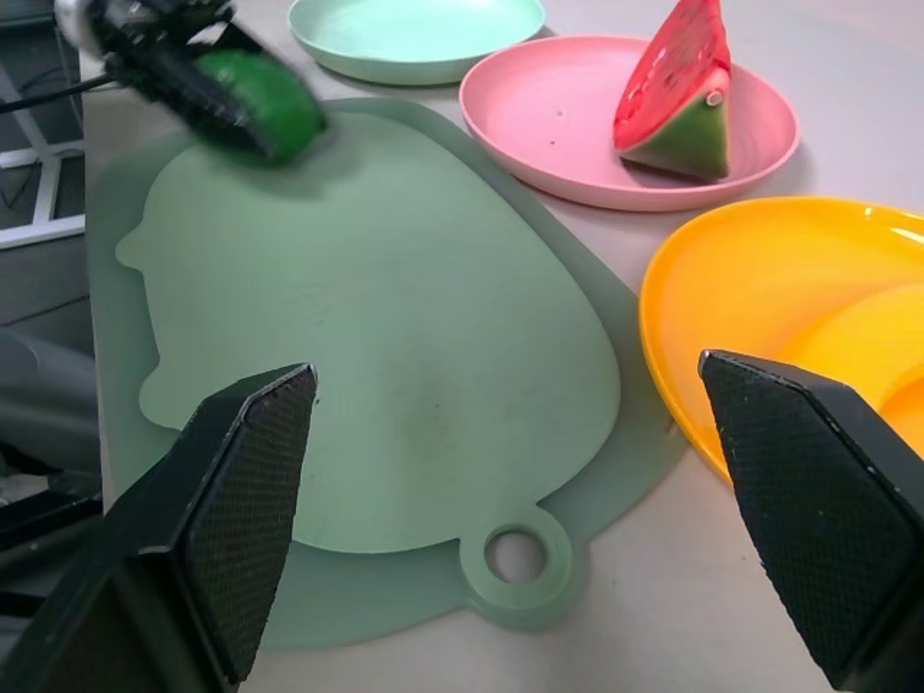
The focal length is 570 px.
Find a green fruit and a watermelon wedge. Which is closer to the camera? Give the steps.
Green fruit: pixel (275, 94), depth: about 29.3 cm
Watermelon wedge: pixel (672, 114), depth: about 25.8 cm
Depths: 25.8 < 29.3
Answer: watermelon wedge
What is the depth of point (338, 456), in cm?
19.7
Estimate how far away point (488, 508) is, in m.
0.183
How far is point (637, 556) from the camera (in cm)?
17.4
